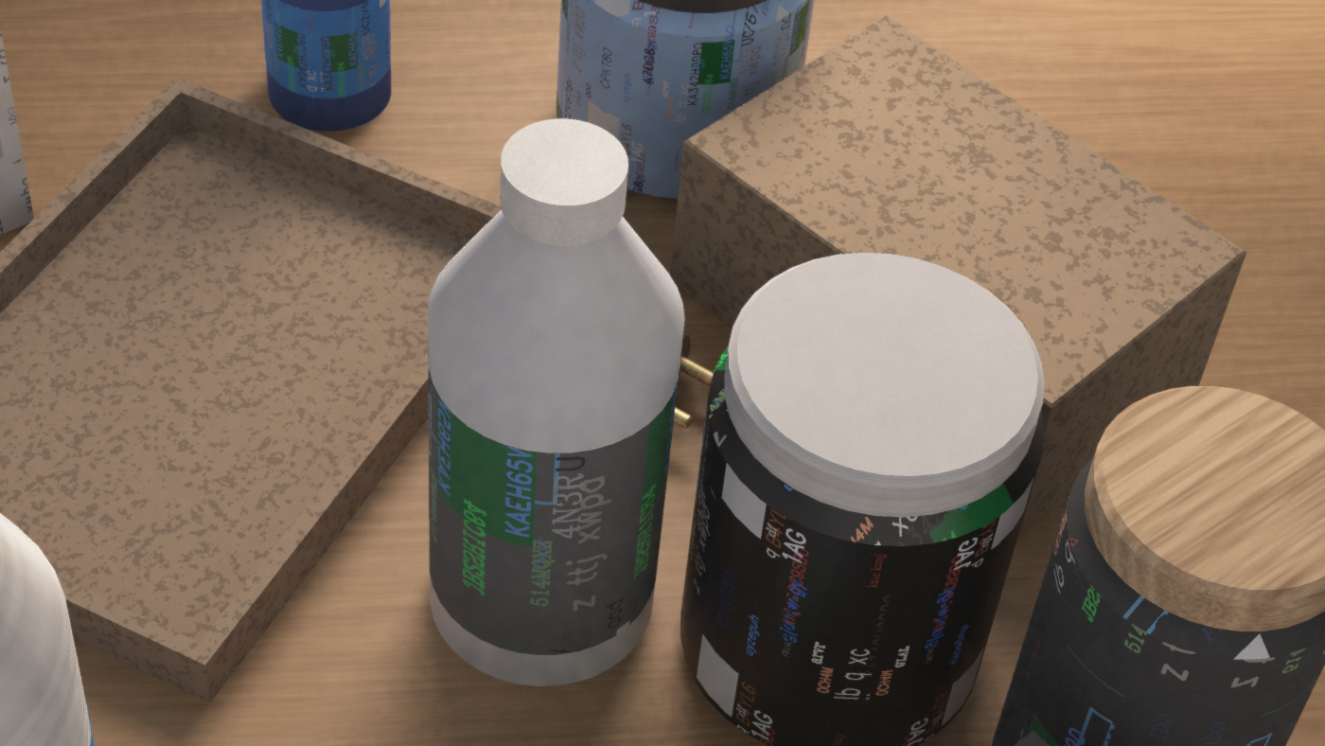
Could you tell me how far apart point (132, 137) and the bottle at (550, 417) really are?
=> 26.0 centimetres
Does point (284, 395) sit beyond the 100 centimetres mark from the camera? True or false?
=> False
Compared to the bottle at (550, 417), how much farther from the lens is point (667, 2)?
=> Point (667, 2) is 15.7 centimetres farther back.
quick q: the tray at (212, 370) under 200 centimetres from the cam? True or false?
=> True
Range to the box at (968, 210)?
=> Estimated at 70.4 centimetres.
